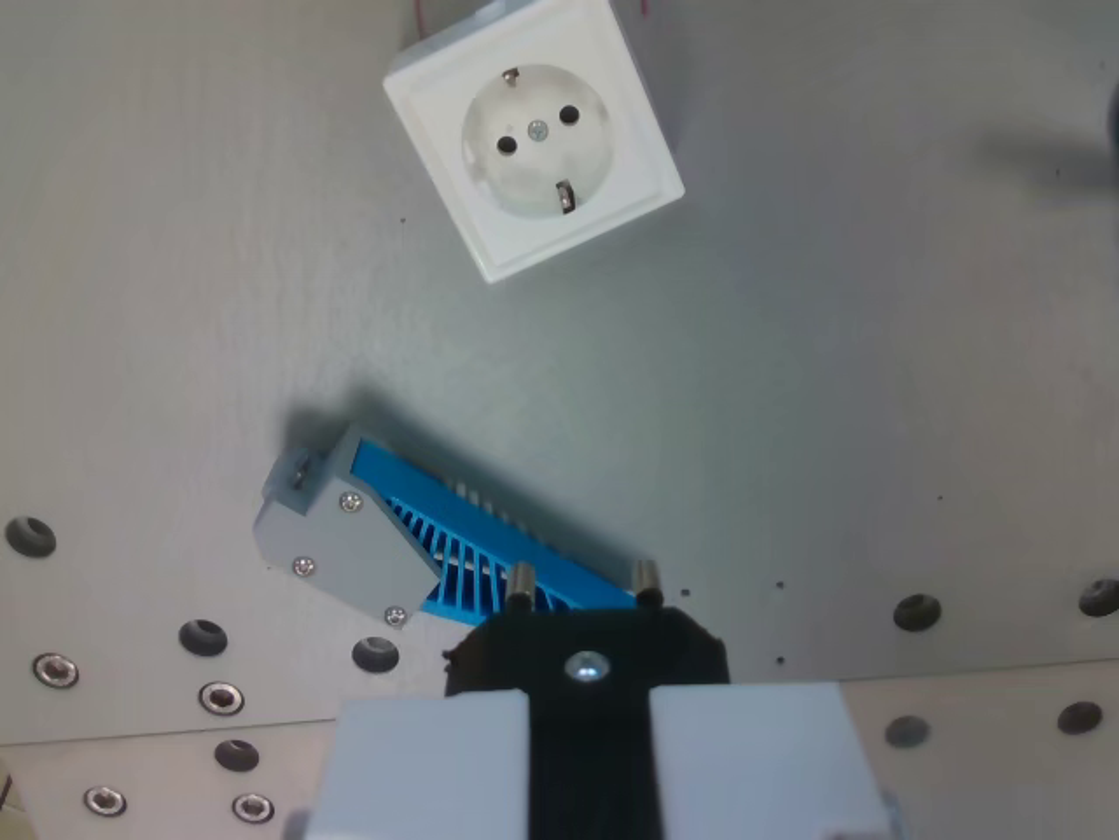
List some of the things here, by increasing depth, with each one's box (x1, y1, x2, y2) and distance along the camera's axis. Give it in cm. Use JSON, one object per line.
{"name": "white power socket", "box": [385, 0, 684, 282], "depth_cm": 29.1}
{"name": "blue gray industrial connector", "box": [254, 427, 635, 625], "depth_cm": 34.2}

